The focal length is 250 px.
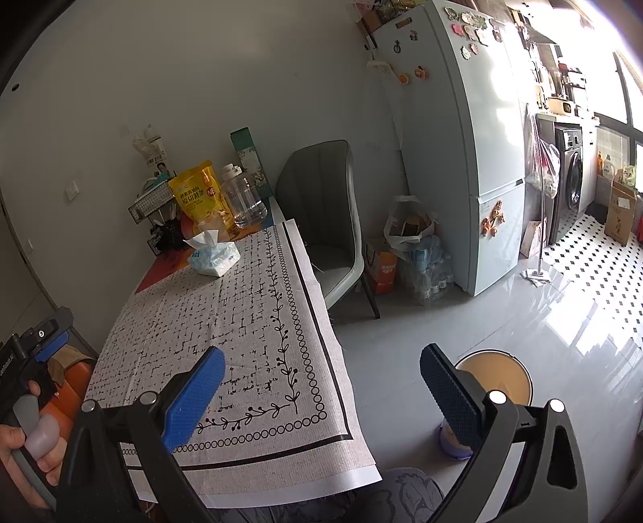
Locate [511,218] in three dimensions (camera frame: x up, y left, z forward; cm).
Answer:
(29.0, -95.3, 94.2)

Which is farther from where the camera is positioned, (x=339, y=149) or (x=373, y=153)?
(x=373, y=153)

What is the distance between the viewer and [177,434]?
0.196 ft

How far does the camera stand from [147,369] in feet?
1.273

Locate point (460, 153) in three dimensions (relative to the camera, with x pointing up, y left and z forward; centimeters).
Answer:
(49.0, -55.7, 78.9)

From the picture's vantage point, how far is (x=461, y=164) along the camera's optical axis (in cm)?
81.1

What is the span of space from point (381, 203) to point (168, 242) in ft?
3.722

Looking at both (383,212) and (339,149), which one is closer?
(339,149)

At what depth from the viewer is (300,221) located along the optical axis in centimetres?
115.9

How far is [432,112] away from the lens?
78.7cm

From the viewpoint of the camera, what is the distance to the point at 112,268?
1.069 metres

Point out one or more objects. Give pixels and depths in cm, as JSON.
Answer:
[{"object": "grey chair", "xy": [322, 225], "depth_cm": 109.9}, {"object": "fridge", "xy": [474, 153], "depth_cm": 71.9}]

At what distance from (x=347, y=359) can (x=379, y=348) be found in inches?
6.24

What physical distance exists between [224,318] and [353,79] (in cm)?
120.8

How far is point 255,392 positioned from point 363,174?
118.8cm

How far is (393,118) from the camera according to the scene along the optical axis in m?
1.048

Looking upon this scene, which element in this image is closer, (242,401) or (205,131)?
(242,401)

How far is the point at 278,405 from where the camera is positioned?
272mm
